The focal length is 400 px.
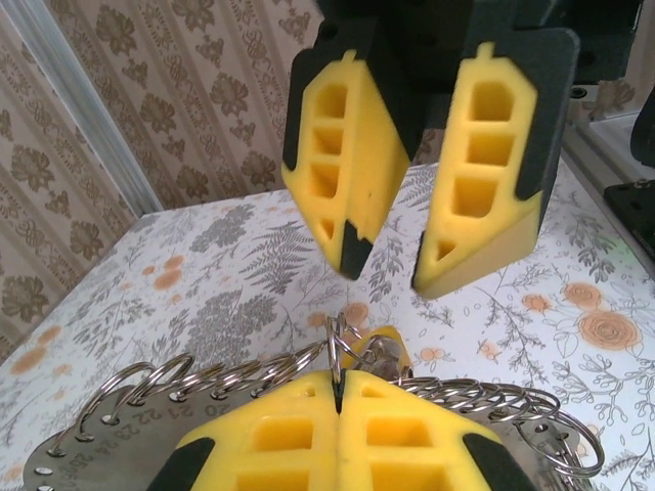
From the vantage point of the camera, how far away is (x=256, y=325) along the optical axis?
0.421 meters

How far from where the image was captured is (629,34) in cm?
10.8

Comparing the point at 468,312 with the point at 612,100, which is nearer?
the point at 468,312

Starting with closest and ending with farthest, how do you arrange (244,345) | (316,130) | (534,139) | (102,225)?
1. (534,139)
2. (316,130)
3. (244,345)
4. (102,225)

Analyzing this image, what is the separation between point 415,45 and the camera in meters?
0.130

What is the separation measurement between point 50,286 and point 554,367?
26.40 inches

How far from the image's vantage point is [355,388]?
82mm

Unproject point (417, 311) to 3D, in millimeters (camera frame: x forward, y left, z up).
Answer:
(377, -81, -62)

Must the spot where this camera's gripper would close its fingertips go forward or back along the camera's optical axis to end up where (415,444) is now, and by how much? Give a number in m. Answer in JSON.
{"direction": "back", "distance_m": 0.022}

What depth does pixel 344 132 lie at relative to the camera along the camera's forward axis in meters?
0.117

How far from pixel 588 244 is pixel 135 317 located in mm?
512

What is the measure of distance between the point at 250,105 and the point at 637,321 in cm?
59.2

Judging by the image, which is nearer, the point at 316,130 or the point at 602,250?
the point at 316,130

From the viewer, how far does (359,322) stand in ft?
1.260

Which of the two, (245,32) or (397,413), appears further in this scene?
(245,32)

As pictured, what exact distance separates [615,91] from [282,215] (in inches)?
20.18

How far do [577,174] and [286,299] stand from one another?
386 mm

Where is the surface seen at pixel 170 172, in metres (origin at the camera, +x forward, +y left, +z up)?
(0.765, 0.310, 0.142)

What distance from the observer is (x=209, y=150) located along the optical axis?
0.724 m

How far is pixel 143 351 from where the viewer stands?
0.435 metres

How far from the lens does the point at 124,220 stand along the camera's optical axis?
0.764m

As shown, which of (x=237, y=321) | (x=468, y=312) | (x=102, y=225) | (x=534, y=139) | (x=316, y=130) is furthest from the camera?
(x=102, y=225)

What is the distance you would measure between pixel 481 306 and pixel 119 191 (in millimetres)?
694

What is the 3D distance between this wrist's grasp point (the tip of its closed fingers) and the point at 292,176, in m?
0.066

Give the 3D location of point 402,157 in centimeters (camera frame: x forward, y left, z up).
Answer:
(15.1, -2.7, 3.4)

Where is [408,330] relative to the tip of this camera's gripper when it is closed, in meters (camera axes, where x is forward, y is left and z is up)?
(0.266, -0.069, -0.042)

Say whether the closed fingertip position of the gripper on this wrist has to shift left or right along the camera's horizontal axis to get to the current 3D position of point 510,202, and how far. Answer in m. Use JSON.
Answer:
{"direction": "right", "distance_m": 0.041}
